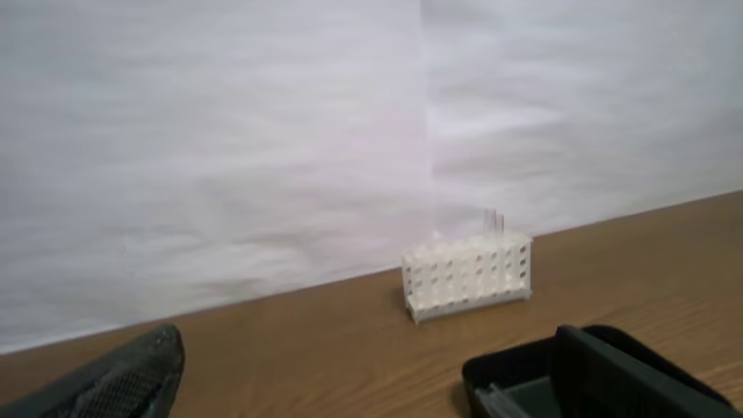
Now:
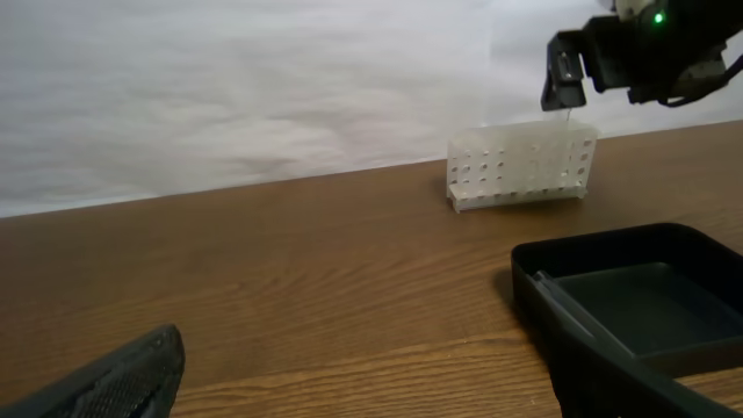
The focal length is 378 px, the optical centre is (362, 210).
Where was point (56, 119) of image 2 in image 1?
[24, 260]
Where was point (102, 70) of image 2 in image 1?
[76, 212]
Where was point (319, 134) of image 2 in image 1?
[284, 253]
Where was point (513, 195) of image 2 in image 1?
[466, 302]
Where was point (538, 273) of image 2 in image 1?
[490, 385]
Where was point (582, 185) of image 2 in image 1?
[526, 286]
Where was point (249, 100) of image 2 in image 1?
[216, 228]
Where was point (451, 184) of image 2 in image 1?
[408, 295]
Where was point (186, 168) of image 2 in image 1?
[153, 296]
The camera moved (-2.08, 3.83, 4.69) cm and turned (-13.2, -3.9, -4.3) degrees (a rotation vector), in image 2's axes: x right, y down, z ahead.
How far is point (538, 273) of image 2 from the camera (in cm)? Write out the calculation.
Match in image 1: (490, 385)
Lens distortion: small
With the camera's turn undone = (490, 385) rotated by (13.2, 3.9, 4.3) degrees = (498, 300)
Shift in x = 498 - 538 = -40 px
Pixels from centre = 498 - 362 = 136 px
Depth = (focal length × move right - pixels from centre × move ahead) / shift = (378 × (-2.08) - 136 × 4.69) / (-40) = (-786.24 - 637.84) / (-40) = -1424.08 / (-40) = 35.6 cm
